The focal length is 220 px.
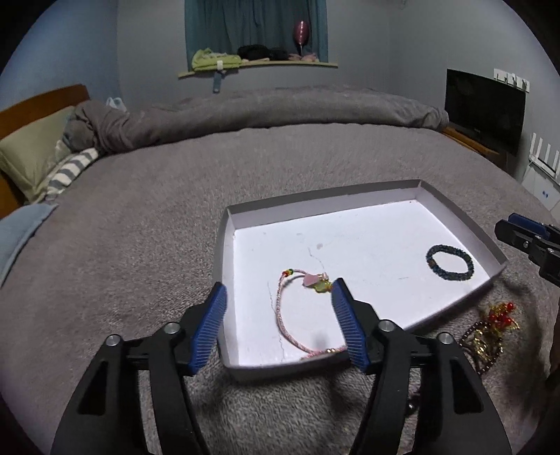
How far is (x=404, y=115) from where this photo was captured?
2.290 ft

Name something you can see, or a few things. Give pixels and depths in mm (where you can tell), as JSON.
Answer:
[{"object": "TV", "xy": [485, 109]}, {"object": "blue beaded bracelet", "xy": [450, 263]}, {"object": "pink cord bracelet", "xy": [280, 315]}, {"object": "shallow white tray", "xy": [224, 266], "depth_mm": 196}, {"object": "rolled grey duvet", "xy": [280, 112], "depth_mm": 664}]

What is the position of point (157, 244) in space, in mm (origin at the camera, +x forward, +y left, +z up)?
(253, 161, -18)

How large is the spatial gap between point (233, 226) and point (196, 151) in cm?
38.9

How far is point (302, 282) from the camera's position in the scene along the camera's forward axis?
0.197 metres

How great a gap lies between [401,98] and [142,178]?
110.0 centimetres

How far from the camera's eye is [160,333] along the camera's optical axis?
2.64 inches

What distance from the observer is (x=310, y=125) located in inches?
26.22

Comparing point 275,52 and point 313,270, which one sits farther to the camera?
point 275,52

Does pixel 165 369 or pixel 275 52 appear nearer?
pixel 165 369

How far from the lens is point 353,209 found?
11.19 inches

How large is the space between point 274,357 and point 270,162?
14.80 inches

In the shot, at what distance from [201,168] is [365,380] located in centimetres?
47.0

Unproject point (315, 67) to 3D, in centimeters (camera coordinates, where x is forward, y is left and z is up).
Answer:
(173.7, -36.9, 170.2)

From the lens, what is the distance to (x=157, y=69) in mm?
1419

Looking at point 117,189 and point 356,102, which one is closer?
point 117,189

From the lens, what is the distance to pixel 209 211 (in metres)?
0.305

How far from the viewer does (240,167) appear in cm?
42.7
